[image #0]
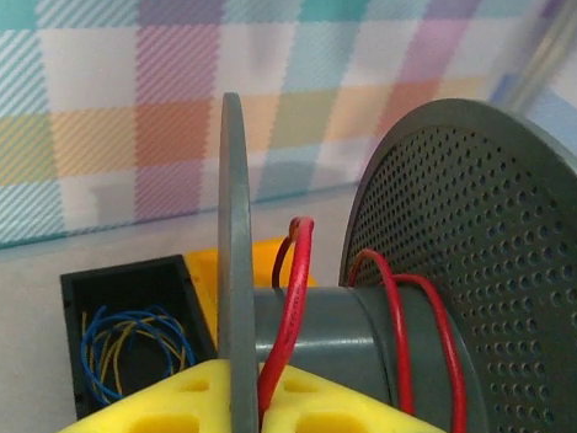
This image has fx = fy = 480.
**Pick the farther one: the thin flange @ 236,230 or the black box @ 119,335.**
the black box

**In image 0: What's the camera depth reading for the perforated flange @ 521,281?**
about 11.1 cm

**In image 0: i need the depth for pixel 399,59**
about 63.6 cm

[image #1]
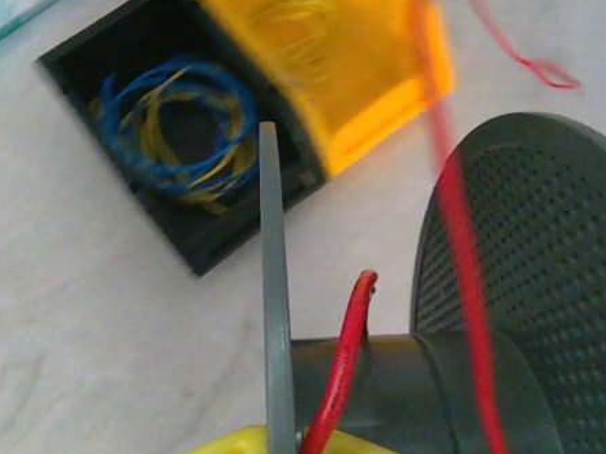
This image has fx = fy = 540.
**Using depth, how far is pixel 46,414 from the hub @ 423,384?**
about 32.8 cm

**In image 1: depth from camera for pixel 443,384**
about 13.1 cm

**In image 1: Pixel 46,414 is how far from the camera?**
about 36.5 cm

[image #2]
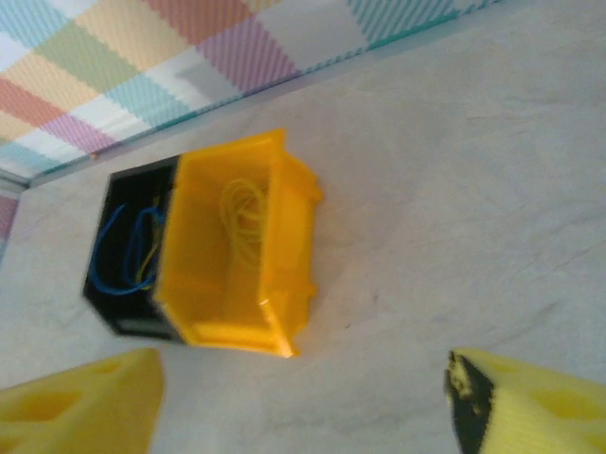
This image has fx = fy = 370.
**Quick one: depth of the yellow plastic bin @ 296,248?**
about 31.5 cm

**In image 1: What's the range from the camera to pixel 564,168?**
about 12.1 cm

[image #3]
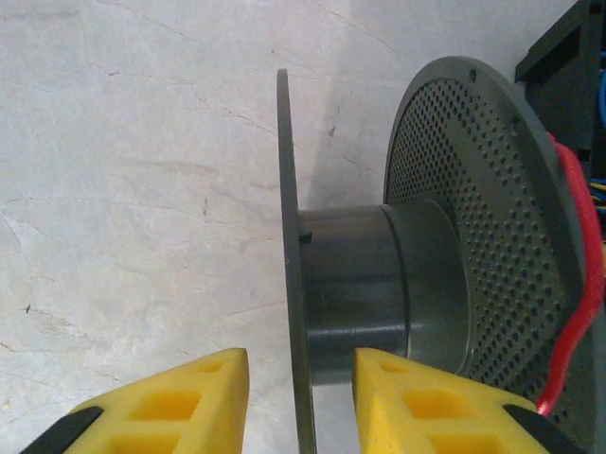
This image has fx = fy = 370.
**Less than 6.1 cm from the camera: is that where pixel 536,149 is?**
no

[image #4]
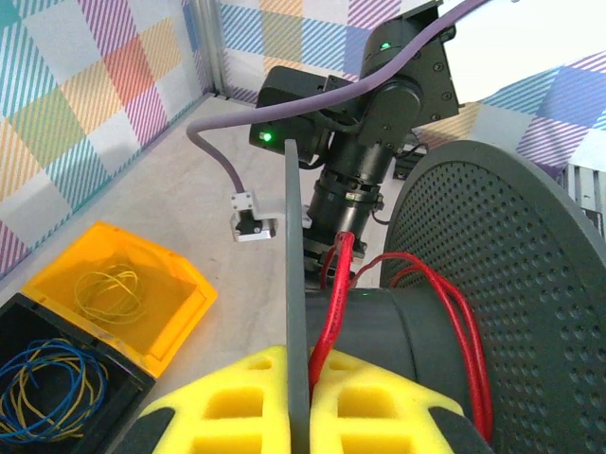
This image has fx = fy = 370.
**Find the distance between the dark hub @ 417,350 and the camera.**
about 12.0 cm

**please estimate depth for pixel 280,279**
about 51.5 cm

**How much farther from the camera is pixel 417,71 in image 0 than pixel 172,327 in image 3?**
39.6 cm

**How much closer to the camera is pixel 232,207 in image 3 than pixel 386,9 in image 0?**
28.4 cm

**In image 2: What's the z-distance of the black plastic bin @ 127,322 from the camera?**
about 39.2 cm

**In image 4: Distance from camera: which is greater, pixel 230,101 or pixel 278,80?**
pixel 230,101

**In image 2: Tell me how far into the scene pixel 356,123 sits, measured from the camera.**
about 36.4 cm

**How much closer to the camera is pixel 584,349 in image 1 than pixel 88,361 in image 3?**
15.8 cm

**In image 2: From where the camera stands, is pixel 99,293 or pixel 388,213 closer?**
pixel 388,213

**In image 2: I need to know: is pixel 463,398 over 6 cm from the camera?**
yes

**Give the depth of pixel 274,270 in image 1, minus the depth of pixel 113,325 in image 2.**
-32.3 cm

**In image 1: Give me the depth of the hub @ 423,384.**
about 13.1 cm

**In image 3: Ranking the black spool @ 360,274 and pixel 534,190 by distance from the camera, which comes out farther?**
the black spool @ 360,274

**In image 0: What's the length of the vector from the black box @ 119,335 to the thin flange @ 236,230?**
about 45.1 cm

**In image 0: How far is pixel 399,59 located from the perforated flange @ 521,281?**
about 57.6 cm

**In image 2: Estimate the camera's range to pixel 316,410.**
about 30.2 cm

